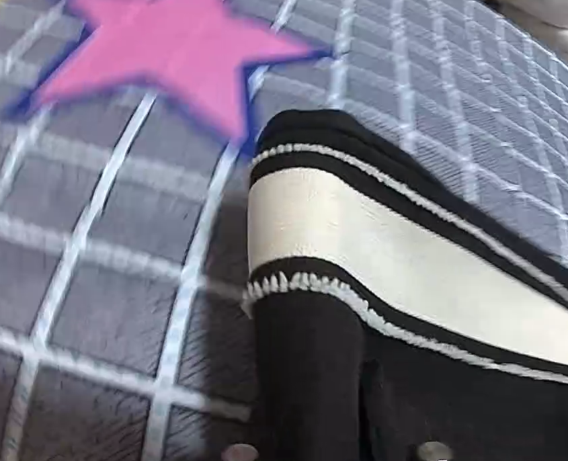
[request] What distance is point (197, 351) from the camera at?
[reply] About 12.1 cm.
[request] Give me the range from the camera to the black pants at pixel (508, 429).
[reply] About 13.0 cm.
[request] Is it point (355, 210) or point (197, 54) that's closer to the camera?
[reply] Point (355, 210).
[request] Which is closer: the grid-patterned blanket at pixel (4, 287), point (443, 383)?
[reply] The grid-patterned blanket at pixel (4, 287).
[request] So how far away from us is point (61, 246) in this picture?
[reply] About 12.3 cm.
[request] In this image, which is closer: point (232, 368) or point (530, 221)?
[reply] Point (232, 368).
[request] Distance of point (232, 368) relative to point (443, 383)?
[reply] About 7.3 cm.
